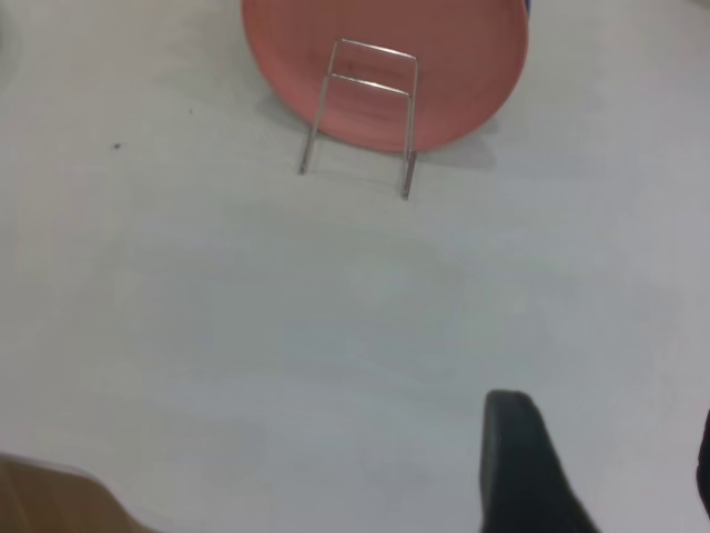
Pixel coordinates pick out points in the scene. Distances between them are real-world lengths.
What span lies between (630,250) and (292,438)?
0.982ft

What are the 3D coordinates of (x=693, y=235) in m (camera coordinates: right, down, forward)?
(0.274, -0.029, 0.541)

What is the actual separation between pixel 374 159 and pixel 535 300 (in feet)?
0.559

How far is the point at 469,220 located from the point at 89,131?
0.308 meters

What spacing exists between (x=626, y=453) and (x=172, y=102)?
432 mm

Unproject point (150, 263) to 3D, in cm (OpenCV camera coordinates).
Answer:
(-14.1, -0.6, 48.1)

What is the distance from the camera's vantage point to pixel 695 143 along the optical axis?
59.2cm

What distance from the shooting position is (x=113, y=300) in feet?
1.522

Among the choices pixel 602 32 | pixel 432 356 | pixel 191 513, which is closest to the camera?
pixel 191 513

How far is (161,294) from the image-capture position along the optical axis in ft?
1.540

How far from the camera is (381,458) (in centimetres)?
42.6

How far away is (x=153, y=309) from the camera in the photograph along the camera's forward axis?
46.3cm

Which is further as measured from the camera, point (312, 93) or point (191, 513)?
point (312, 93)

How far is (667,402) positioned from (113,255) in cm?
39.7

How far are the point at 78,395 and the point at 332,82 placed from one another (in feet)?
0.981

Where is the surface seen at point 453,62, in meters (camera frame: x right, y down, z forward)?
(0.078, -0.157, 0.507)

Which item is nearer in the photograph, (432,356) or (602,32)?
(432,356)

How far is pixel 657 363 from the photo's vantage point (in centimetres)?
47.9

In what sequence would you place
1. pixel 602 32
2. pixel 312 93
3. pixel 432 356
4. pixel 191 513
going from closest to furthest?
pixel 191 513, pixel 432 356, pixel 312 93, pixel 602 32

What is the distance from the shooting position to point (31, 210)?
49.5cm

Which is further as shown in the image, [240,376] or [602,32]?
[602,32]

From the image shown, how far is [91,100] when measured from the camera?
21.77 inches

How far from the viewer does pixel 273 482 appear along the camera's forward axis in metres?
0.412
